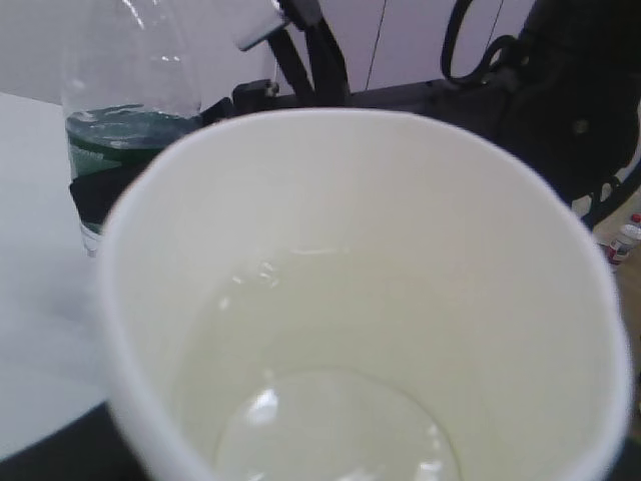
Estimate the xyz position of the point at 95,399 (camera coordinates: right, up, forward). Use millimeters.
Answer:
(-109, -85, 240)

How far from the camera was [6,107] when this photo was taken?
47.8 cm

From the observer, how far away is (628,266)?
191.7 cm

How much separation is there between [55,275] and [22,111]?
0.836 ft

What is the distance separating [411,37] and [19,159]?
4.832ft

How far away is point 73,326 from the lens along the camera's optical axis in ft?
0.900

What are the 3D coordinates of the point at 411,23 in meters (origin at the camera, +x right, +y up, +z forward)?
(0.296, 0.656, 1.622)

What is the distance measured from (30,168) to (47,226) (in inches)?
3.38

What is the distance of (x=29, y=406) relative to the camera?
0.231m

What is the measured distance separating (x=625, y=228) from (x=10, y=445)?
2.129 m

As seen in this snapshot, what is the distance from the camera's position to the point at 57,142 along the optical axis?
43.8 centimetres

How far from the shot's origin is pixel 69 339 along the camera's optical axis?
26.7cm

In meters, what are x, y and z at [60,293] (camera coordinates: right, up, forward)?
(-0.153, -0.041, 0.292)

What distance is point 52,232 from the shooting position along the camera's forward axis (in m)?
0.335

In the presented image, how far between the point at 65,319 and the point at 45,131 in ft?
0.805

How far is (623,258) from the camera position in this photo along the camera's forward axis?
1926 millimetres

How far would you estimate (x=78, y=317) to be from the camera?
281mm

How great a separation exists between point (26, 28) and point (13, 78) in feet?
0.198
